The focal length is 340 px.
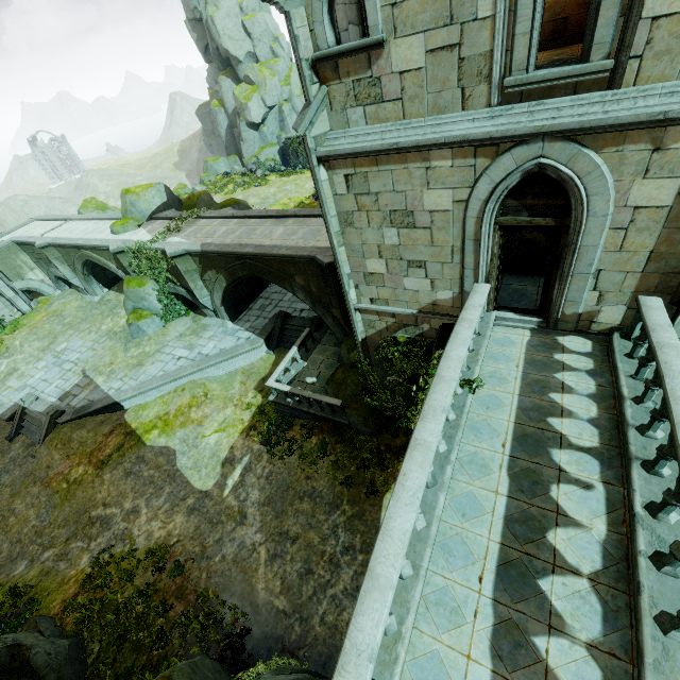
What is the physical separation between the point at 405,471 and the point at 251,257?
1303 cm

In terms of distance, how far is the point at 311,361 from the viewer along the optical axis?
16.3m

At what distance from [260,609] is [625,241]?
13.8 meters

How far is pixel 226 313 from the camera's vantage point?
19.8 metres

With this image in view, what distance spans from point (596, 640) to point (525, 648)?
855mm

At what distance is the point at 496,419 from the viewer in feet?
21.6

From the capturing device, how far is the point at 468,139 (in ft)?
20.7

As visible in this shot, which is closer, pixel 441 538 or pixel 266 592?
pixel 441 538

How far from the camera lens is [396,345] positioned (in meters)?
10.7

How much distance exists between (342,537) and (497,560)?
7719 millimetres

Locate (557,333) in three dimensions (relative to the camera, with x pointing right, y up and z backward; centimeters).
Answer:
(530, 17, -830)

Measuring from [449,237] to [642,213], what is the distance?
3.39m

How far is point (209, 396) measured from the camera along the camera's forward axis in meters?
17.6

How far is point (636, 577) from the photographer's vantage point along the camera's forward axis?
430 cm

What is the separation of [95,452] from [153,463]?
3.36m

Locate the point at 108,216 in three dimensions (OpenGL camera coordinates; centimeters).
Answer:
(-1681, 900, -2473)

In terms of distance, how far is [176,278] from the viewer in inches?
772

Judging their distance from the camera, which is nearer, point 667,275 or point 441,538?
point 441,538

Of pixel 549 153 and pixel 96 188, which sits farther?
pixel 96 188

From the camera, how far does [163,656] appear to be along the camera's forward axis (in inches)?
412

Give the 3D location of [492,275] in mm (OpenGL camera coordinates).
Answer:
(3654, 1541, -8148)

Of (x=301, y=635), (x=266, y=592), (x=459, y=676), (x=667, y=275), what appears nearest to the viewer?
(x=459, y=676)

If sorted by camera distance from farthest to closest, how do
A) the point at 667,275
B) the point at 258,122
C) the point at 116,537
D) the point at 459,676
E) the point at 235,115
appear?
the point at 235,115 → the point at 258,122 → the point at 116,537 → the point at 667,275 → the point at 459,676
